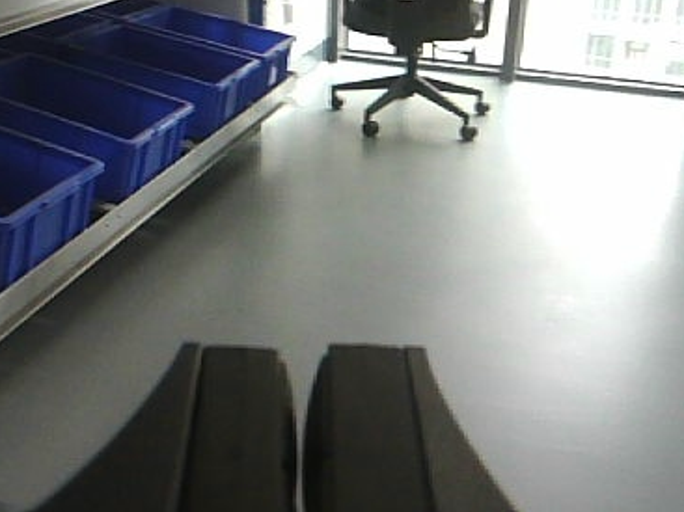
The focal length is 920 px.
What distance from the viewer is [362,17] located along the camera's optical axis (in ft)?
10.900

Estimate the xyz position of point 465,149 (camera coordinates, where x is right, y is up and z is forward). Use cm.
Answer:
(43.3, 37.7, 327.5)

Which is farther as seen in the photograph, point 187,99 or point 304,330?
point 187,99

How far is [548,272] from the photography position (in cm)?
239.2

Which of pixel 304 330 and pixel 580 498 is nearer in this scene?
pixel 580 498

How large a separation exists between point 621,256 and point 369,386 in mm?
2507

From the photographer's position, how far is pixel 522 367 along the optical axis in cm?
195.5

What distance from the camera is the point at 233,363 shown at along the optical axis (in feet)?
0.367

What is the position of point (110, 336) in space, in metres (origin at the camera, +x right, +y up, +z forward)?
(-0.499, -0.174, 1.968)

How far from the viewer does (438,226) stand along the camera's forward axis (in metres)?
2.628

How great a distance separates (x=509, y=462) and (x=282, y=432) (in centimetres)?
162.7

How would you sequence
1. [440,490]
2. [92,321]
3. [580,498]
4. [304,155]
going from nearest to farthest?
[440,490], [580,498], [92,321], [304,155]

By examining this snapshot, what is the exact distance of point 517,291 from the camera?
2279 mm

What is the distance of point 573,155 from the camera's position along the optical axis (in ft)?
10.727

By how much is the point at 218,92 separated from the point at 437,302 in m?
0.824

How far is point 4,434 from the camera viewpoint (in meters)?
1.633

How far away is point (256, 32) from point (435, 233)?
1.004 metres

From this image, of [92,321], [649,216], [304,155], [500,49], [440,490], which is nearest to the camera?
[440,490]

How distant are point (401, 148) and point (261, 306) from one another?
130.6 centimetres

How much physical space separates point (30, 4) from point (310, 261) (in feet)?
3.371

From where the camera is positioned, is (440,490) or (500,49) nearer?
(440,490)

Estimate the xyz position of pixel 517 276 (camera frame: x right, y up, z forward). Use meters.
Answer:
(0.437, -0.049, 2.357)

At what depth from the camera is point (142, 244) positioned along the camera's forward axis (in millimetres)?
2396
